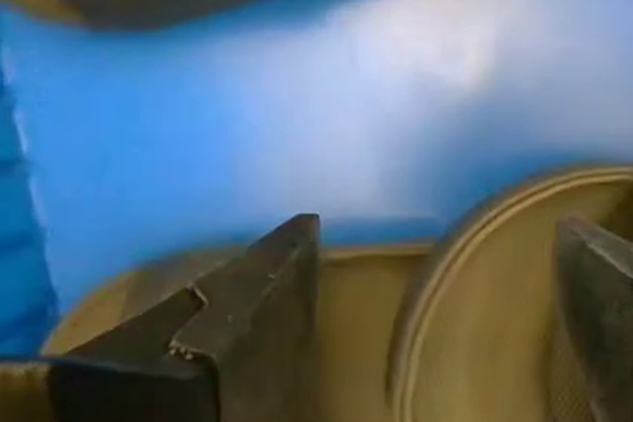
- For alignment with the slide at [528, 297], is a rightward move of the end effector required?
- yes
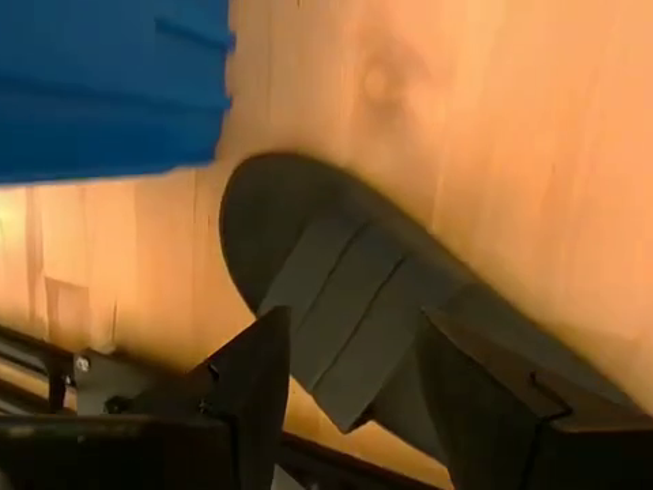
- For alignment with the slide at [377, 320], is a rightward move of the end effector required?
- yes
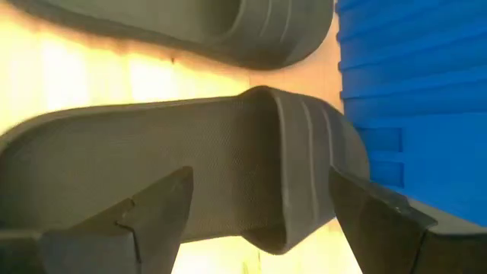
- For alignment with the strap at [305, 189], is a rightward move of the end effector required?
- yes
